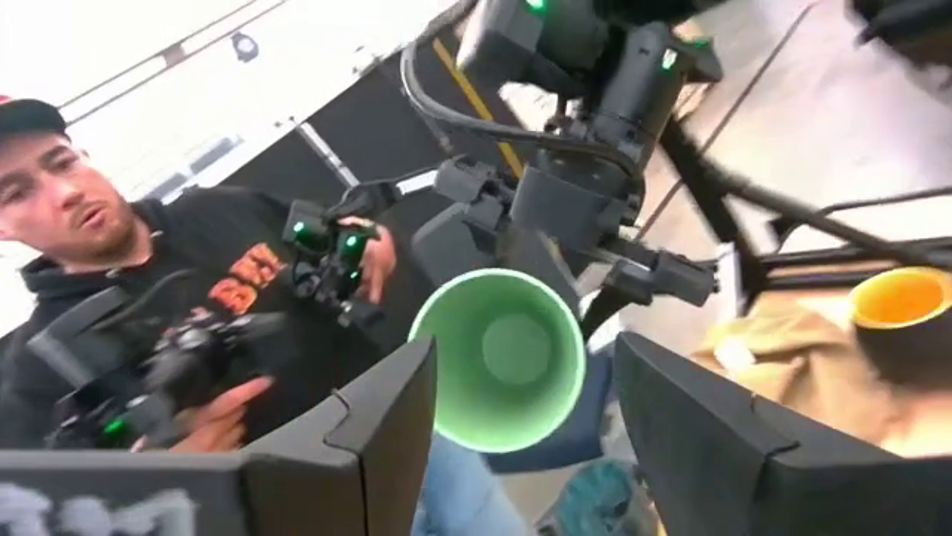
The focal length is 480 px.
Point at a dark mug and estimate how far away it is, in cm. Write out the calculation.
Position in the image: (900, 300)
Edge pixels: (900, 268), (900, 386)
Size in the image = 386 - 268 = 118 px
Actual size: about 12.7 cm
Depth = focal length * actual size / size in the image = 480 * 12.7 / 118 = 51.7 cm
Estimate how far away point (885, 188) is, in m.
1.895
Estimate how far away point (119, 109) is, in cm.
227.0
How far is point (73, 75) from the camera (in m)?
2.133
